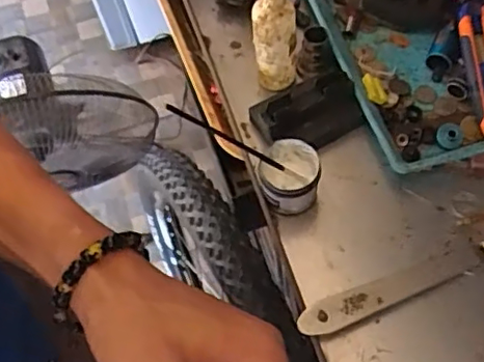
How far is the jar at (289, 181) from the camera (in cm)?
55.6
